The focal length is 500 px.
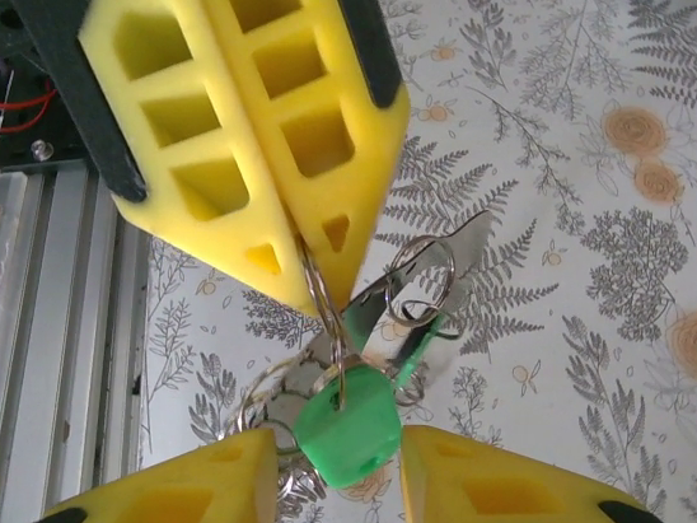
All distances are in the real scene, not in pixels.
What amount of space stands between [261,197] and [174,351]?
0.723 feet

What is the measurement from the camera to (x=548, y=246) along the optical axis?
299mm

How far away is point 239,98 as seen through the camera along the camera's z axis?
7.6 centimetres

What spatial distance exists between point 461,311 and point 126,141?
0.762 ft

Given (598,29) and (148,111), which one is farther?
(598,29)

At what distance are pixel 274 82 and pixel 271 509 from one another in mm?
74

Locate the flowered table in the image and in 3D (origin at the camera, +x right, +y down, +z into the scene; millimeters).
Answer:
[584, 211], at (145, -30, 308)

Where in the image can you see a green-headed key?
[349,430]

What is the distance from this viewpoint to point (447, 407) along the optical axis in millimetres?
260

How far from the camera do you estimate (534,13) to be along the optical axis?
1.256ft

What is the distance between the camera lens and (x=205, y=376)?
0.268 metres

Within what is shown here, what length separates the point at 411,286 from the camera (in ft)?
0.945

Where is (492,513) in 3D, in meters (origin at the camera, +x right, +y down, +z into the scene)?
(0.021, 0.037, 0.073)

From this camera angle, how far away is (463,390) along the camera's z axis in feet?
0.866

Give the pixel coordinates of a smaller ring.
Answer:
(419, 275)

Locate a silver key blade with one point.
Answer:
(450,256)

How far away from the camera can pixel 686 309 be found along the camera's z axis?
281 mm

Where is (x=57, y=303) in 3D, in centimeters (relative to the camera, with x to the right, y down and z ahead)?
(-17.3, 2.5, 28.8)

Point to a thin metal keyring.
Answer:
(328, 320)

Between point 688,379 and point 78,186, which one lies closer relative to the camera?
point 688,379

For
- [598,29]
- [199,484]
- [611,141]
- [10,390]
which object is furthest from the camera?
[598,29]

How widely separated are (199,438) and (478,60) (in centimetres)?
31.4
